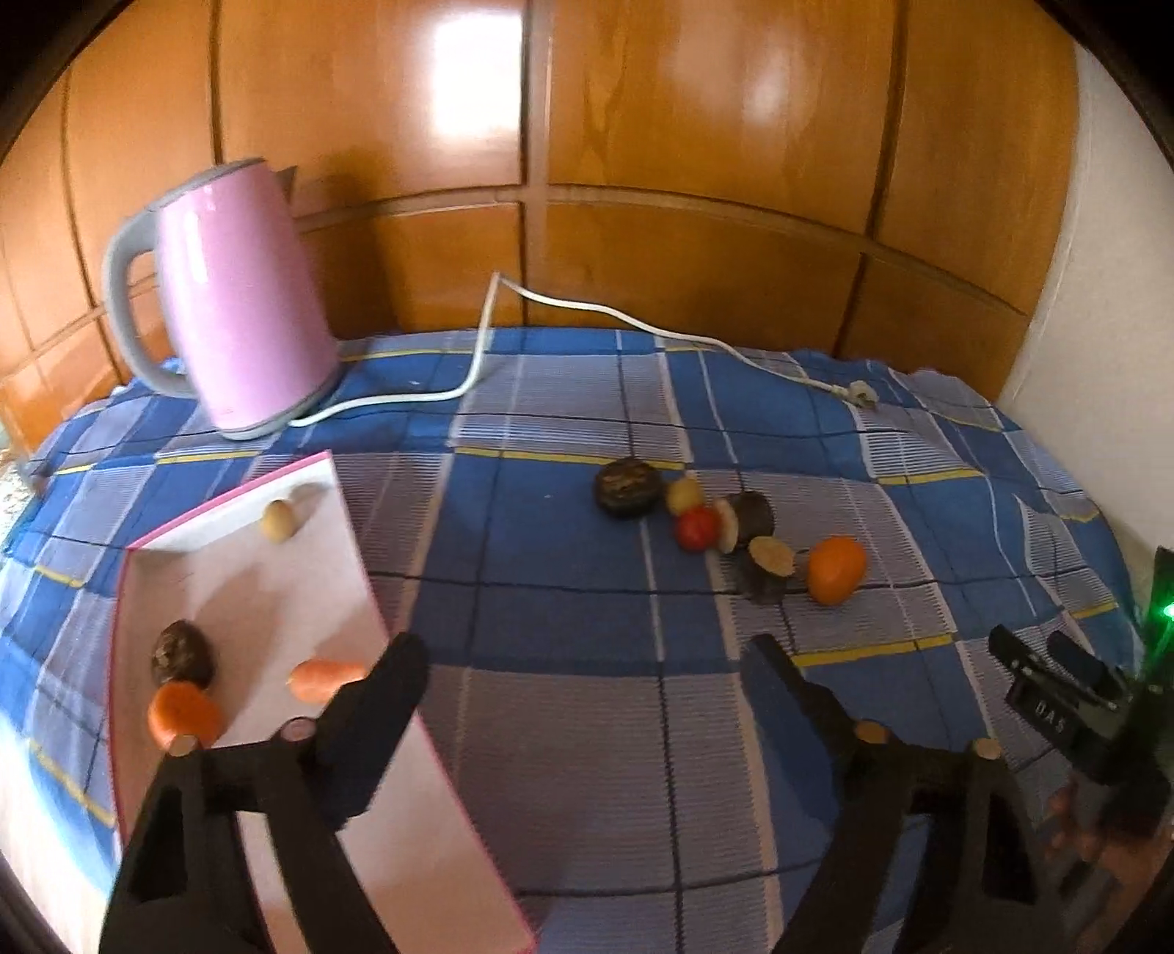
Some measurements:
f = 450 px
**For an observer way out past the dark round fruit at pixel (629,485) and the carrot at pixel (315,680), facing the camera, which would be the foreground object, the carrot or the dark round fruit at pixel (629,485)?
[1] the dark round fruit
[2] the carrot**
1

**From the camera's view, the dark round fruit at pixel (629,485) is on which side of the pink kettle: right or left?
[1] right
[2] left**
1

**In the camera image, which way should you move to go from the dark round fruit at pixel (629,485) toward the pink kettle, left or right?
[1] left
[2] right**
1

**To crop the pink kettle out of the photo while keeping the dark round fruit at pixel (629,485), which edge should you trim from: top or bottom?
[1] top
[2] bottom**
1

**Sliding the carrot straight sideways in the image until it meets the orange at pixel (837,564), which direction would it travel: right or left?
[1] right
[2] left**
1

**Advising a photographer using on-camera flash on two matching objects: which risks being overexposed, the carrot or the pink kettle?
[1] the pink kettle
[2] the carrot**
2

